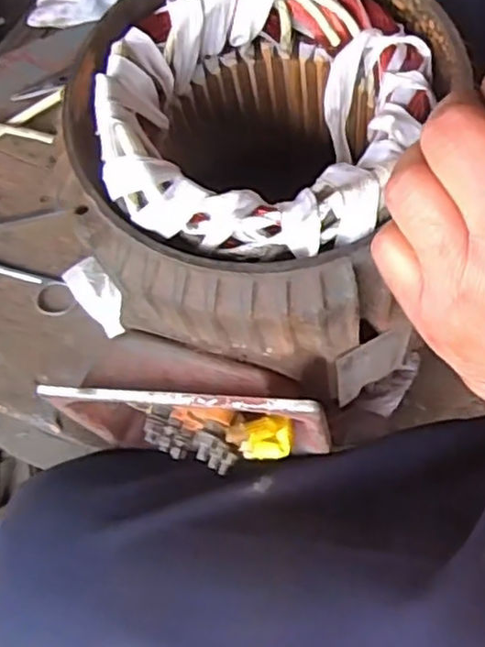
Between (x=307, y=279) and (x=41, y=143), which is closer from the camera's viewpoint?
(x=307, y=279)

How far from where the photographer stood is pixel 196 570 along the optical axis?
0.32 metres

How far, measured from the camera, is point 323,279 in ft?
0.82

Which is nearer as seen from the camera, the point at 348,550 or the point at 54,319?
the point at 348,550

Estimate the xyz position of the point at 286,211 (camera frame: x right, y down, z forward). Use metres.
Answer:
(0.016, -0.041, 0.249)

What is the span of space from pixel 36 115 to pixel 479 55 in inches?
13.05

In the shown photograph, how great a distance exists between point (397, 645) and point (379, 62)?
0.25 m

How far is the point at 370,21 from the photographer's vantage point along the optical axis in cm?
28.7

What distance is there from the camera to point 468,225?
0.671 feet

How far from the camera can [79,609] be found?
0.32 m

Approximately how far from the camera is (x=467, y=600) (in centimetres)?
31.4

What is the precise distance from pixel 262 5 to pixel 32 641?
0.30 meters

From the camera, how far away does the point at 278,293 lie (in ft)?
0.83

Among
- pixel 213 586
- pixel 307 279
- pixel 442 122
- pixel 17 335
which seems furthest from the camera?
pixel 17 335

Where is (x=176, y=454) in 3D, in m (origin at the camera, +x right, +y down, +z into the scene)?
(-0.032, 0.064, 0.358)

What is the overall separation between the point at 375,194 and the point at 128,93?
4.27 inches

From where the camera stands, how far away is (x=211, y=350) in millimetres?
300

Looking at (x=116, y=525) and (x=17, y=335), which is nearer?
(x=116, y=525)

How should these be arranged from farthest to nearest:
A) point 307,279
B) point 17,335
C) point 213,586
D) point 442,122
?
point 17,335 > point 213,586 > point 307,279 > point 442,122

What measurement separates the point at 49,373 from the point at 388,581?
0.838 feet

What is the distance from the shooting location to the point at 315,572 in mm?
322

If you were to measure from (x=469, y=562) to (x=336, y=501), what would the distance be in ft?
0.21

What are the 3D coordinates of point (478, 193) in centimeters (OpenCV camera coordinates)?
(7.0, -3.8, 19.9)
